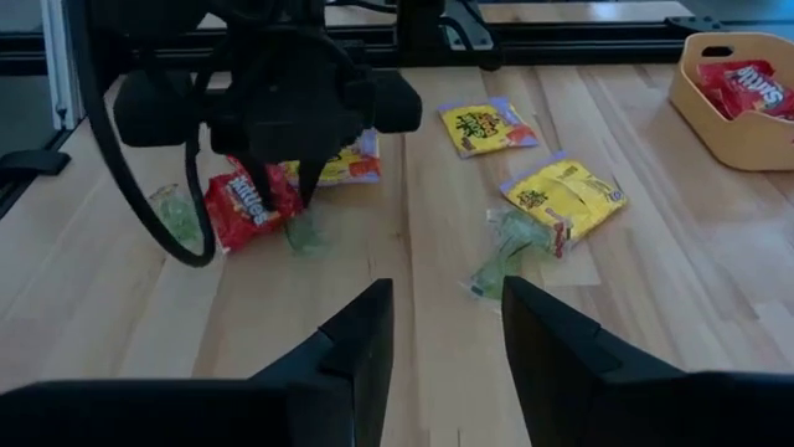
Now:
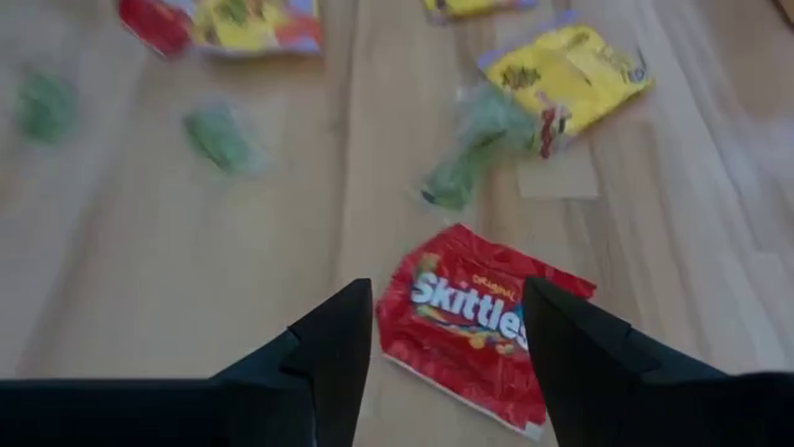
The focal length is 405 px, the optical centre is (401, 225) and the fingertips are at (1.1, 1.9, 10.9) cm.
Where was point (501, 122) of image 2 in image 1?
[527, 234]
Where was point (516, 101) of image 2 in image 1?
[533, 216]
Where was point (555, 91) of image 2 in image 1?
[559, 207]
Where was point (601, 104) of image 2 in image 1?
[593, 217]
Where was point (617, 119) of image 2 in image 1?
[607, 227]
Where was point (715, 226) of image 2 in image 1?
[688, 303]
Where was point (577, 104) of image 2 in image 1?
[576, 217]
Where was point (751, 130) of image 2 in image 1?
[702, 234]
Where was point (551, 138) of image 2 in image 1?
[562, 243]
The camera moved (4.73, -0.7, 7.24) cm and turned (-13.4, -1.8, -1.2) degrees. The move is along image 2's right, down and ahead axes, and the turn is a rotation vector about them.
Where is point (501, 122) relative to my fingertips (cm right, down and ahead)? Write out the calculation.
In image 1: (527, 234)
Lens distortion: small
Corrected for the turn = (527, 234) rotated by (13.4, 1.8, 1.2) degrees = (545, 140)
Shift in x = 545 - 501 = 44 px
Pixels from centre = 545 - 401 = 144 px
Depth = (focal length * move right - pixels from centre * move ahead) / shift = (405 * 4.73 - 144 * 7.24) / 44 = (1915.65 - 1042.56) / 44 = 873.09 / 44 = 19.8 cm
Right of the camera = (x - centre x) * depth / focal length = (501 - 401) * 19.8 / 405 = 4.9 cm
Down from the camera = (y - centre y) * depth / focal length = (122 - 225) * 19.8 / 405 = -5.0 cm
From the fingertips = (right, down, depth) - fingertips = (4.9, -5.0, 19.8) - (1.1, 1.9, 10.9) = (3.8, -6.9, 8.9) cm
Is that point where the fingertips would close? no
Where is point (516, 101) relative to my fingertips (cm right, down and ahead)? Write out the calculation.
In image 1: (533, 216)
Lens distortion: small
Corrected for the turn = (533, 216) rotated by (13.4, 1.8, 1.2) degrees = (553, 121)
Shift in x = 553 - 516 = 37 px
Pixels from centre = 553 - 401 = 152 px
Depth = (focal length * move right - pixels from centre * move ahead) / shift = (405 * 4.73 - 152 * 7.24) / 37 = (1915.65 - 1100.48) / 37 = 815.17 / 37 = 22.0 cm
Right of the camera = (x - centre x) * depth / focal length = (516 - 401) * 22.0 / 405 = 6.2 cm
Down from the camera = (y - centre y) * depth / focal length = (101 - 225) * 22.0 / 405 = -6.7 cm
From the fingertips = (right, down, depth) - fingertips = (6.2, -6.7, 22.0) - (1.1, 1.9, 10.9) = (5.1, -8.6, 11.1) cm
Is that point where the fingertips would close? no
